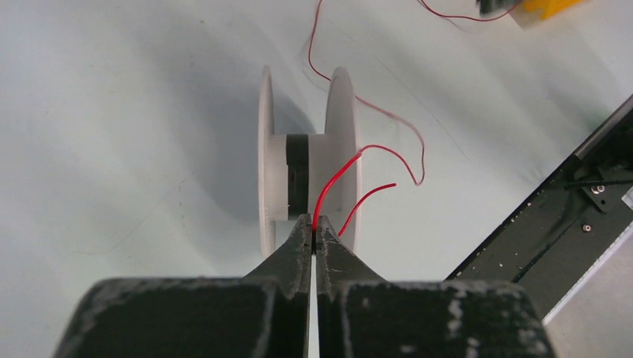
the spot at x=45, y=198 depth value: 380 millimeters
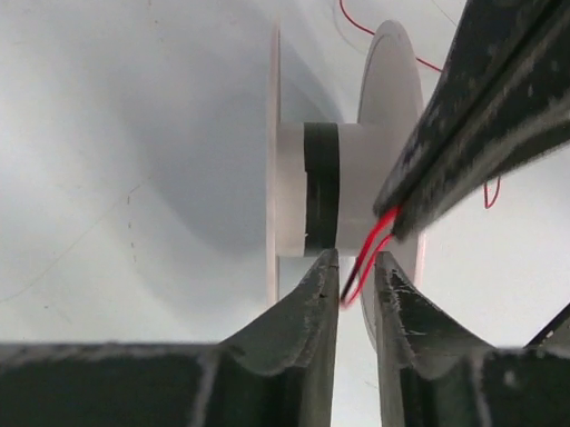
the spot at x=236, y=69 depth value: 398 millimeters
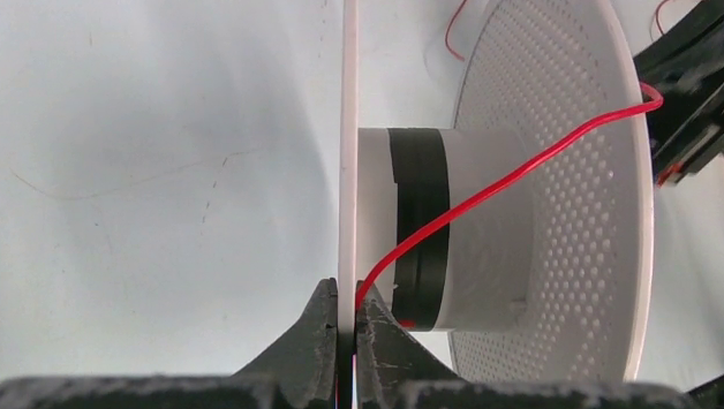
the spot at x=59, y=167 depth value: 340 millimeters
